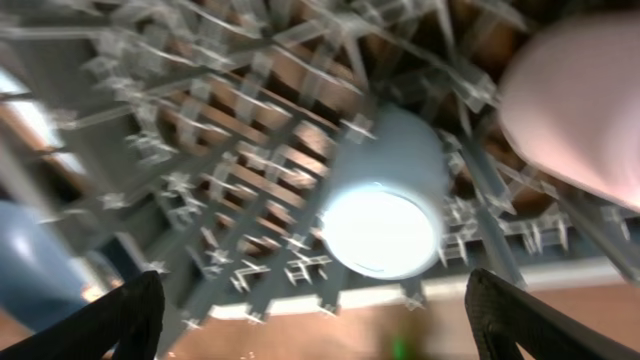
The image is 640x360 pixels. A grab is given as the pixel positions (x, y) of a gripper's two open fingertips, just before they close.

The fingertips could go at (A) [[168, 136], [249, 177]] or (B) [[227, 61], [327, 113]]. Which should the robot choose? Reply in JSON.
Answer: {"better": "A", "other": "misses"}

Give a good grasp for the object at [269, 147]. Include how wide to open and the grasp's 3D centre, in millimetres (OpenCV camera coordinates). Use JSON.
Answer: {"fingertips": [[188, 137], [294, 185]], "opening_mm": 79, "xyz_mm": [-51, -11, 219]}

